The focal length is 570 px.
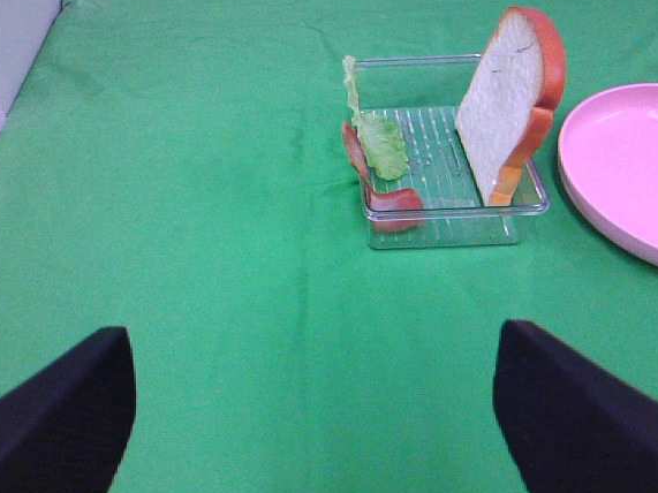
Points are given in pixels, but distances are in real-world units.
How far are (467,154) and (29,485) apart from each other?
0.463 m

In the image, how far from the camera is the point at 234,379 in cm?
37.9

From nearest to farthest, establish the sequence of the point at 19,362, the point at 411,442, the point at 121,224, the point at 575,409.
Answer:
the point at 575,409
the point at 411,442
the point at 19,362
the point at 121,224

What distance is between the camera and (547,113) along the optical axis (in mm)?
399

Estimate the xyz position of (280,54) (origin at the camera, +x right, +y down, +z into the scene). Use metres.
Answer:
(-0.052, -0.208, 0.604)

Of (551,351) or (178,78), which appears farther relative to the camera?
(178,78)

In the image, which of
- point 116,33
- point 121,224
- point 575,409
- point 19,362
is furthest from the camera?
point 116,33

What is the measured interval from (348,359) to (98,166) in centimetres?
28.5

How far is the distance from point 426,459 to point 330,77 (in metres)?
0.383

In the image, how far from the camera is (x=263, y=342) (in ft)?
1.296

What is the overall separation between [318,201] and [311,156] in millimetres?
55

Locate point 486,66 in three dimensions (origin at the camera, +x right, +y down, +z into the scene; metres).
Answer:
(0.129, -0.148, 0.465)

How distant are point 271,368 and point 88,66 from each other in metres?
0.403

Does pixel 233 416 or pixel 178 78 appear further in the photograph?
pixel 178 78

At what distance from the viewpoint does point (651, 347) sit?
15.68 inches

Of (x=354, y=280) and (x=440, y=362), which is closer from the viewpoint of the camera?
(x=440, y=362)

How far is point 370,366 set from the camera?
1.266 feet

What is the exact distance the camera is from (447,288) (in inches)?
16.71

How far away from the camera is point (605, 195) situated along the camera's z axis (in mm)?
474

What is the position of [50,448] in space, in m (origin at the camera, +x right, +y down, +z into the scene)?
(-0.041, 0.030, 0.086)

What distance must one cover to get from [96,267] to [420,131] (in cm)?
30.6

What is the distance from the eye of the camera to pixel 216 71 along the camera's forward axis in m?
0.585

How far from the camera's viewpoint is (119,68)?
58.6cm
